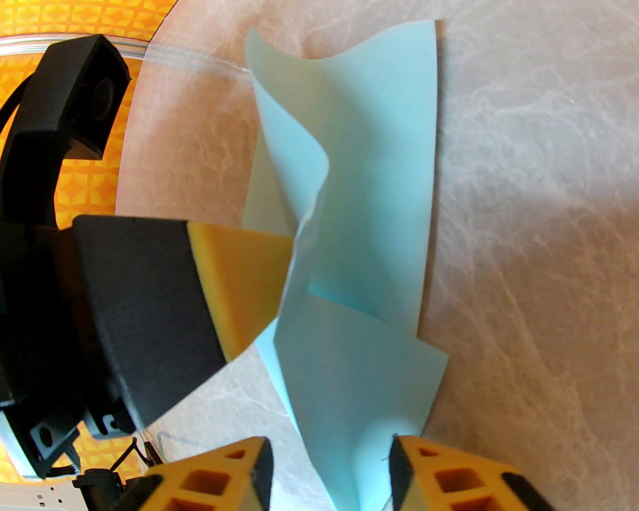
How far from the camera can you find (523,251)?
7.1cm

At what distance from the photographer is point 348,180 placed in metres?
0.109

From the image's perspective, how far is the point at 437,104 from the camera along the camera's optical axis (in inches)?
3.36

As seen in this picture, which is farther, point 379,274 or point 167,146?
point 167,146

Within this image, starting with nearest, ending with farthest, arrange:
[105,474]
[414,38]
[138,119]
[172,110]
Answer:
1. [414,38]
2. [172,110]
3. [105,474]
4. [138,119]

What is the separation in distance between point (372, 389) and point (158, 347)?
0.208 ft

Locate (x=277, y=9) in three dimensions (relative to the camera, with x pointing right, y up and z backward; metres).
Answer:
(-0.027, 0.153, -0.145)

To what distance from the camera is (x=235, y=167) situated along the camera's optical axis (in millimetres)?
170

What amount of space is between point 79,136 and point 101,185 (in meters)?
0.571

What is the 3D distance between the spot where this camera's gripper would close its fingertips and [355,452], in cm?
2.3

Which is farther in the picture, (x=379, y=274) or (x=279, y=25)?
(x=279, y=25)

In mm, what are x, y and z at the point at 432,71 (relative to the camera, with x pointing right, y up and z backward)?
(34, 62, -84)

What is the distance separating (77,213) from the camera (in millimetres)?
496

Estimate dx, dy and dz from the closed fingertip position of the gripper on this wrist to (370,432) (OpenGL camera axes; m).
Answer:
(0.014, -0.004, -0.012)

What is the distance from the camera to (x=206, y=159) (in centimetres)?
19.8

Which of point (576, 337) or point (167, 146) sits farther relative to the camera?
point (167, 146)

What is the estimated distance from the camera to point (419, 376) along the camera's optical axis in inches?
3.62

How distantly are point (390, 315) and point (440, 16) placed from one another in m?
0.102

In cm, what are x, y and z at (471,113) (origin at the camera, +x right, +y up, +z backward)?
(4.1, 4.4, -7.8)

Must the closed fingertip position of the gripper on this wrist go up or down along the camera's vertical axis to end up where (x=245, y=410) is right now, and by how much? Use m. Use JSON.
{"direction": "down", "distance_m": 0.026}

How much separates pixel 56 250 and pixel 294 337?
0.076m

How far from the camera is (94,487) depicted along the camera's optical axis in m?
0.260

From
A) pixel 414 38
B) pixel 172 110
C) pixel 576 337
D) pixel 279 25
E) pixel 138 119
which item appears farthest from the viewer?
pixel 138 119

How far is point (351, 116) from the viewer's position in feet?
0.355

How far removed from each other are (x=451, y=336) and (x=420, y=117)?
0.211ft

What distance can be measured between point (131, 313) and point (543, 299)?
0.099 meters

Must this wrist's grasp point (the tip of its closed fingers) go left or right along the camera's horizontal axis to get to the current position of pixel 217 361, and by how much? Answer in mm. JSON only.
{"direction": "left", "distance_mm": 28}
